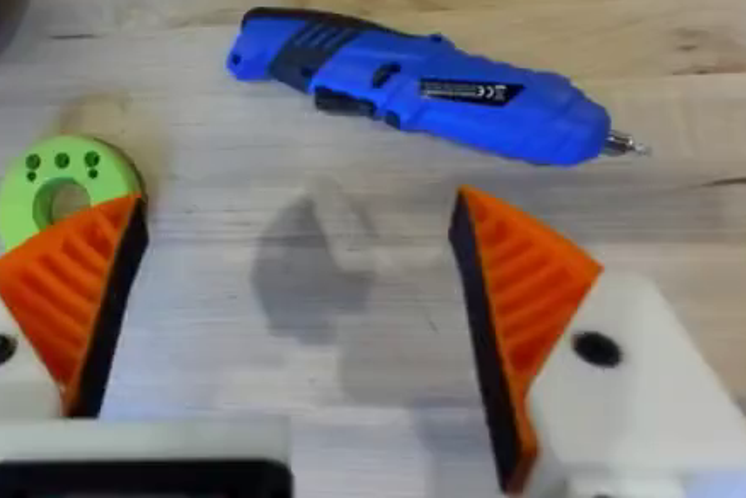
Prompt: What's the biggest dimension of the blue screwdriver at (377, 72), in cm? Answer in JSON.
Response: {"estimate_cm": 22.0}

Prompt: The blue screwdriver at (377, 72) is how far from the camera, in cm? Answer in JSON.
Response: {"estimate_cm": 32.9}

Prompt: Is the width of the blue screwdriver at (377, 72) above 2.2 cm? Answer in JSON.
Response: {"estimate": true}

